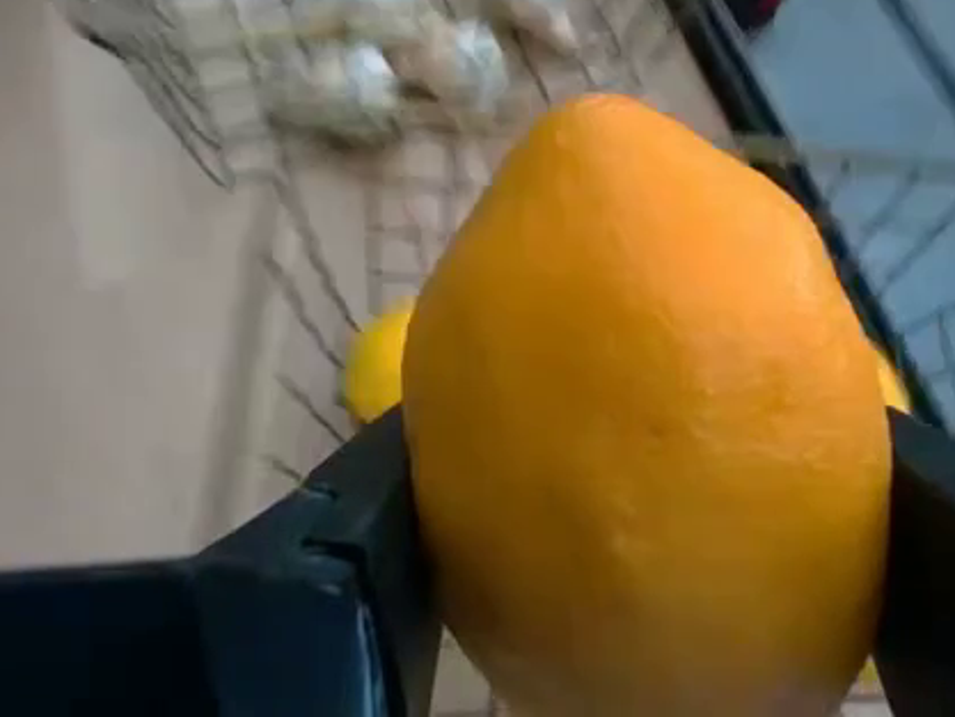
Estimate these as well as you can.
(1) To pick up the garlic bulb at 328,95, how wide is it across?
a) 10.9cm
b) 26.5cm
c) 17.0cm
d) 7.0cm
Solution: d
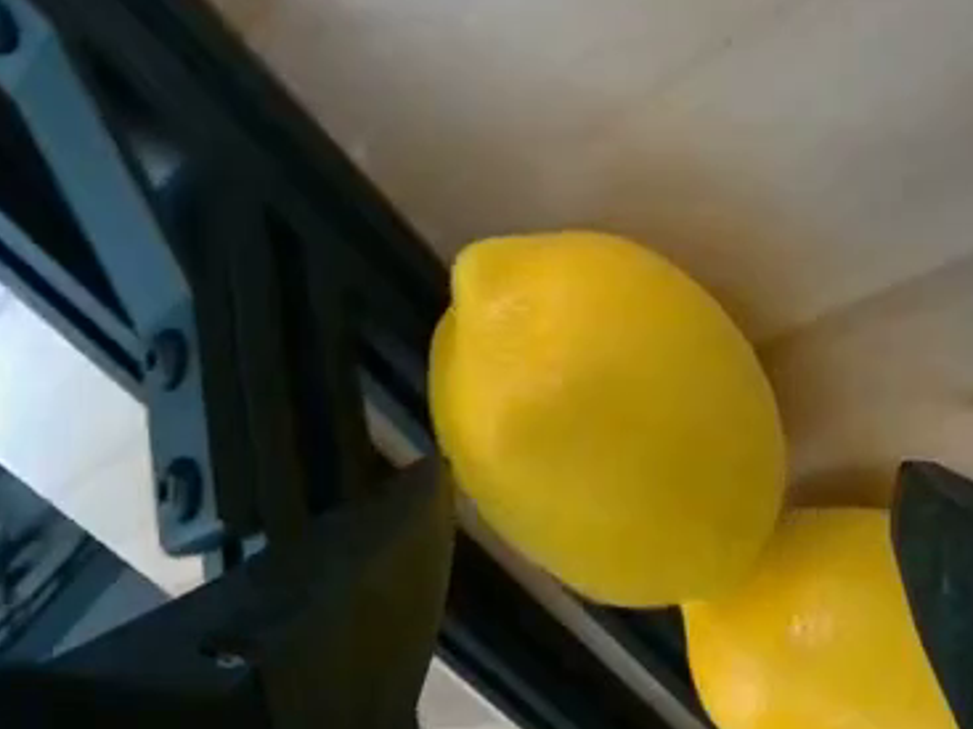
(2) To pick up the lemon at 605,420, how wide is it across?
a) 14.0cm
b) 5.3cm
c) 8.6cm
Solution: b
